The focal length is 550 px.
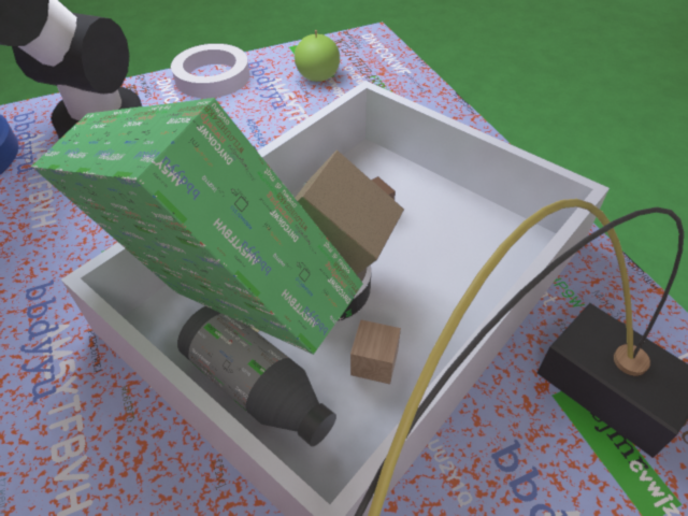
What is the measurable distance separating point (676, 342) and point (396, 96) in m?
0.381

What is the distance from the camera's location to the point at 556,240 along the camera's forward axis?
1.583 ft

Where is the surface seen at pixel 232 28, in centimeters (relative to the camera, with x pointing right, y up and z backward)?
(-47.4, 97.7, -235.0)

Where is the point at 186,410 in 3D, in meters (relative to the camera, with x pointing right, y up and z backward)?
(-0.120, -0.116, -0.421)

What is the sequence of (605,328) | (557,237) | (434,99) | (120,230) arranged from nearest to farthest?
(120,230), (605,328), (557,237), (434,99)

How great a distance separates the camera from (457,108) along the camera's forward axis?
74.9 cm

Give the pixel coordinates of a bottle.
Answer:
[255, 374]

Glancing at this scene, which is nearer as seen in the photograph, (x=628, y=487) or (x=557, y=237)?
(x=628, y=487)

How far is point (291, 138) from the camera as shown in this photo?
0.585 metres

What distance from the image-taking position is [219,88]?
2.507ft

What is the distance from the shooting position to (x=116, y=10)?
247.7 centimetres

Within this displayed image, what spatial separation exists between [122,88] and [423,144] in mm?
403

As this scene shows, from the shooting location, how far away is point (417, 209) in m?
0.614

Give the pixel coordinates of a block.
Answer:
(374, 352)

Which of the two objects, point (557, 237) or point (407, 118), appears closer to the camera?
point (557, 237)

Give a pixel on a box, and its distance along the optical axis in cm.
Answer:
[204, 215], 29.2 cm

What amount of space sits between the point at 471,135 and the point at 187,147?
381 mm

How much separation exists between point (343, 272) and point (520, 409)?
21.0cm

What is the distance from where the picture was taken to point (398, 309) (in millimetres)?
524

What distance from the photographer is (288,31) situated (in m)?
2.326
